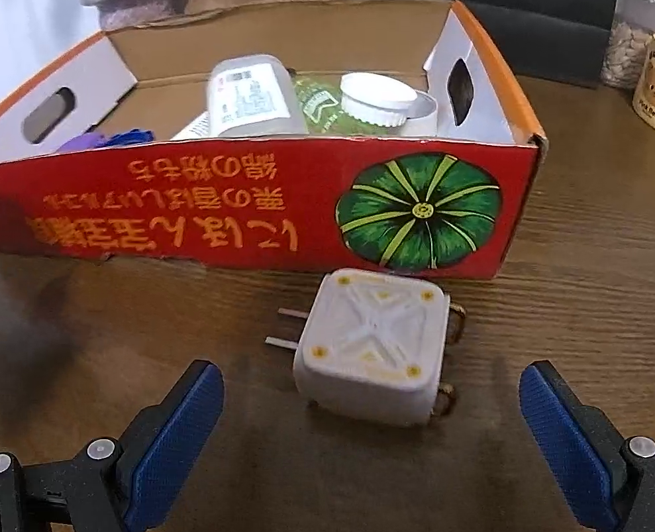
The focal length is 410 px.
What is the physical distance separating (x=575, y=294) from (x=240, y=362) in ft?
0.478

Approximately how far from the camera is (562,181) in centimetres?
21.1

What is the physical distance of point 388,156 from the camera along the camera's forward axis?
12.2 centimetres

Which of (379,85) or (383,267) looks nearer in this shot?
(383,267)

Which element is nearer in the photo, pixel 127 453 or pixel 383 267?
pixel 127 453

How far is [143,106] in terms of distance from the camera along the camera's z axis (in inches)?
12.42

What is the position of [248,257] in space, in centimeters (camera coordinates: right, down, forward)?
(-3.4, -0.4, 17.3)

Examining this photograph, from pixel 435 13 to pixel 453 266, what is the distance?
0.745 ft

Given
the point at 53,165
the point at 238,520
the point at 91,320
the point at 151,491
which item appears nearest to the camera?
the point at 151,491

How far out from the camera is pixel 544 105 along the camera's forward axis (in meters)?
0.278

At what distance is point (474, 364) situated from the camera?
14.2cm

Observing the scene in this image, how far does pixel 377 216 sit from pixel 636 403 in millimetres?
128

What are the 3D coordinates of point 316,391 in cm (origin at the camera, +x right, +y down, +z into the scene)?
(-0.4, 3.9, 12.4)

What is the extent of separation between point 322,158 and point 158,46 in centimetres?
29.6

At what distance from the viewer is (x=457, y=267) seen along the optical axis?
16.0 cm

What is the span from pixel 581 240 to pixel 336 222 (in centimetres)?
12.9

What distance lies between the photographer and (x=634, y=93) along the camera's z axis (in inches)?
11.91

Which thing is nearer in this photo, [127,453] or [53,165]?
[127,453]

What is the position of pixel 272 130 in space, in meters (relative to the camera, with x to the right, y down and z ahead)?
(-0.021, -0.049, 0.142)

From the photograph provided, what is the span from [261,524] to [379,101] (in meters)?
0.192

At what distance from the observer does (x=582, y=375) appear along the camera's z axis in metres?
0.132

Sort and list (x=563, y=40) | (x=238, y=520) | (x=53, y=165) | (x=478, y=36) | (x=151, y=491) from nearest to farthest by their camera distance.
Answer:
(x=151, y=491) → (x=238, y=520) → (x=53, y=165) → (x=478, y=36) → (x=563, y=40)

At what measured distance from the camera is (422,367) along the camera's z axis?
0.110 meters
